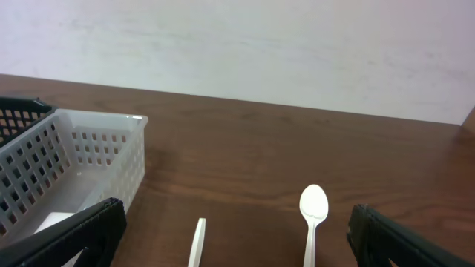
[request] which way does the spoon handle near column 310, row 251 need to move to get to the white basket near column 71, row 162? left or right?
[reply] left
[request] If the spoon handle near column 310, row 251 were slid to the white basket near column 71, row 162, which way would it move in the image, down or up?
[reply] up
